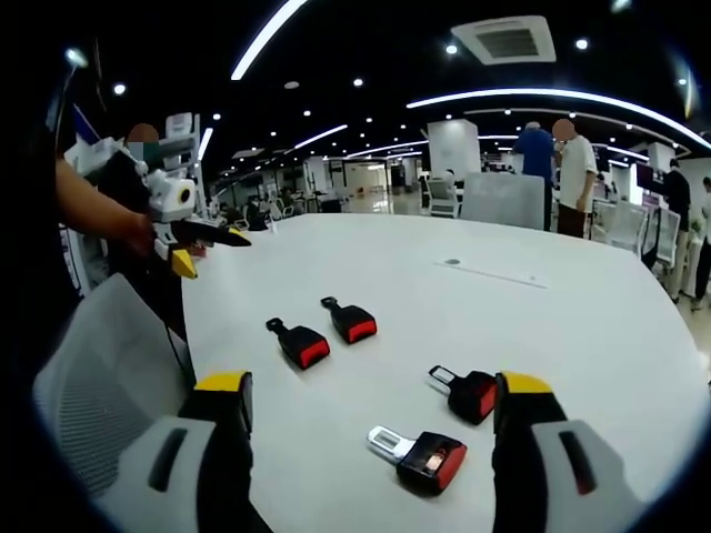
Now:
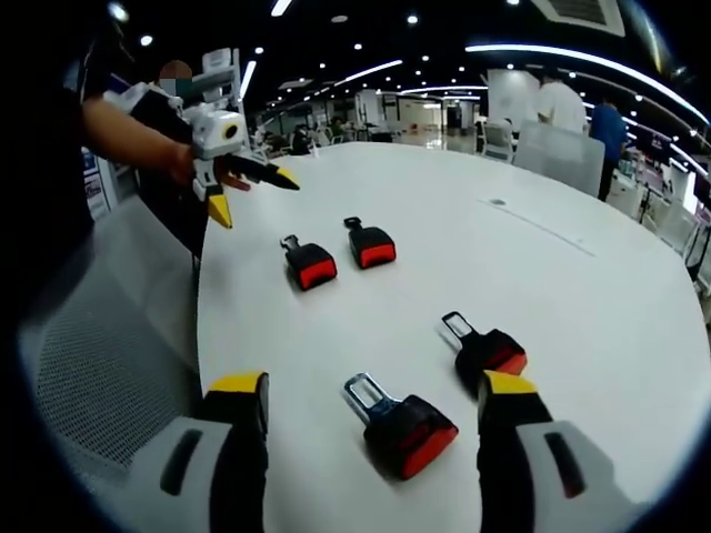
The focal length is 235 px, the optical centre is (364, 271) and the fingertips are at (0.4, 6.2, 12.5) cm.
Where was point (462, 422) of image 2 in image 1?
[469, 442]
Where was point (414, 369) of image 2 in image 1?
[417, 415]
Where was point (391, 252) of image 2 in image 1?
[373, 327]
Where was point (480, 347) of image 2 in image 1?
[465, 387]
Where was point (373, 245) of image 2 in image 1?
[357, 323]
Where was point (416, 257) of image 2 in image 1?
[392, 326]
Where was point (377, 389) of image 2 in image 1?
[393, 435]
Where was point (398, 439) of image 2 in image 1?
[423, 466]
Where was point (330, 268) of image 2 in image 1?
[324, 347]
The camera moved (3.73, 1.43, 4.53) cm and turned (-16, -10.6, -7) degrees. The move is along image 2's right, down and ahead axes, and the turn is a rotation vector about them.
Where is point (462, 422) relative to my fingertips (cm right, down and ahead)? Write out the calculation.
Same point in image 1: (469, 442)
Lens distortion: too large to triangulate
Depth by eye ≈ 13.6 cm
Right of the camera ≈ 7.3 cm
Down from the camera ≈ 11.2 cm
Offset = (right, down, depth) - fingertips = (7.3, 11.2, 13.6) - (0.4, 6.2, 12.5) = (6.9, 5.0, 1.1) cm
Would closing now pinch that exact spot? no
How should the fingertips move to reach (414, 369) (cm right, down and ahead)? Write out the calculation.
Same point in image 1: (417, 415)
Lens distortion: large, but it mostly cancels out here
Without the rotation = (417, 415) rotated by (16, 10.6, 7) degrees = (442, 348)
Parallax in x = 442 - 414 = 28 px
Pixels from centre = 442 - 364 = 78 px
Depth = (focal length × move right - pixels from centre × move ahead) / parallax = (235 × 3.73 - 78 × 4.53) / 28 = (876.55 - 353.34) / 28 = 523.21 / 28 = 18.7 cm
Right of the camera ≈ 4.4 cm
Down from the camera ≈ 8.4 cm
Offset = (right, down, depth) - fingertips = (4.4, 8.4, 18.7) - (0.4, 6.2, 12.5) = (4.0, 2.2, 6.2) cm
Would closing now pinch that exact spot? no
